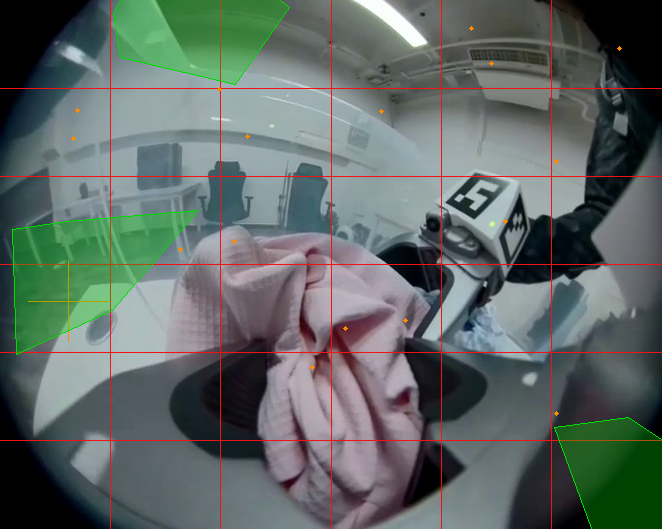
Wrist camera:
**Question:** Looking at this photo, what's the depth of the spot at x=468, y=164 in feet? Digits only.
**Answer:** 5.0

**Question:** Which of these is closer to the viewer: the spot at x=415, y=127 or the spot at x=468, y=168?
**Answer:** spot at x=468, y=168

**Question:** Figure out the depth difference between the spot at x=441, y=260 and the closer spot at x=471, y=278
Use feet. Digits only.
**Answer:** 0.1

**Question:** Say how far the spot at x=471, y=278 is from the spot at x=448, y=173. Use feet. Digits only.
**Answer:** 8.5

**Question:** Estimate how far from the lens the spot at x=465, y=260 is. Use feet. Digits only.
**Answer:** 0.4

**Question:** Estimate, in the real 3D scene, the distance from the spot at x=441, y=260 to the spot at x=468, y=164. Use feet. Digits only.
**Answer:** 8.4

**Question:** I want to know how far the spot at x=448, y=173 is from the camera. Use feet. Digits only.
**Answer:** 5.8

